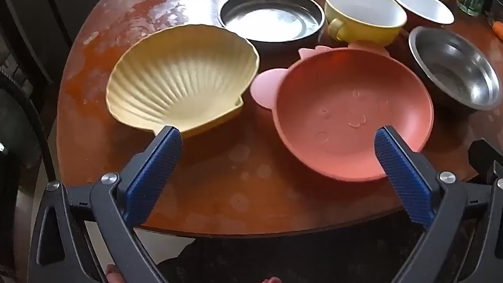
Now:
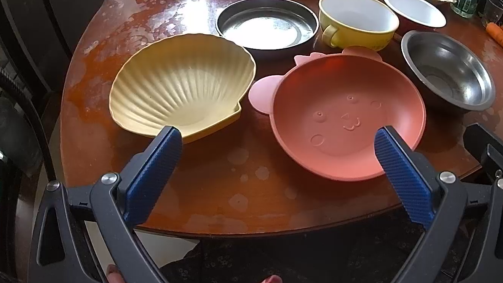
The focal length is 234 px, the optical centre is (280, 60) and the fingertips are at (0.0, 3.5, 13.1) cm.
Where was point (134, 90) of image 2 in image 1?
[132, 82]
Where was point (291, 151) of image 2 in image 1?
[294, 149]
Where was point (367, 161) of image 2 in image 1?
[371, 161]
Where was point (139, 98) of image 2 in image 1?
[138, 90]
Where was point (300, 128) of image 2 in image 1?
[304, 125]
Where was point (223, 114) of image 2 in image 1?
[224, 108]
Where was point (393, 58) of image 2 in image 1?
[400, 54]
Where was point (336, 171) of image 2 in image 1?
[340, 171]
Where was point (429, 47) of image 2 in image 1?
[437, 43]
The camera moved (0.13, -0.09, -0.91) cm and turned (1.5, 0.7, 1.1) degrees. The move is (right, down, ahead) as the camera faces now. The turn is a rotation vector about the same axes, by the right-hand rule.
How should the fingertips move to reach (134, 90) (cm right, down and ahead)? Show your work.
Same point in image 1: (132, 82)
Lens distortion: too large to triangulate
Estimated depth ≈ 21.0 cm
Right of the camera ≈ -15.4 cm
Down from the camera ≈ 3.2 cm
From the fingertips = (right, down, depth) - fingertips = (-15.4, 3.2, 21.0) - (0.0, 3.5, 13.1) = (-15.4, -0.3, 7.9) cm
Between the fingers? no
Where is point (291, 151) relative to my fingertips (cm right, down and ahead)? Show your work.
Same point in image 1: (294, 149)
Lens distortion: small
Corrected for the turn = (294, 149) rotated by (-1.5, -0.7, -1.1) degrees = (293, 156)
Parallax in y = 156 - 151 = 5 px, too small to triangulate
Estimated depth ≈ 16.1 cm
Right of the camera ≈ 0.8 cm
Down from the camera ≈ 6.6 cm
From the fingertips = (right, down, depth) - fingertips = (0.8, 6.6, 16.1) - (0.0, 3.5, 13.1) = (0.8, 3.1, 3.0) cm
Between the fingers? no
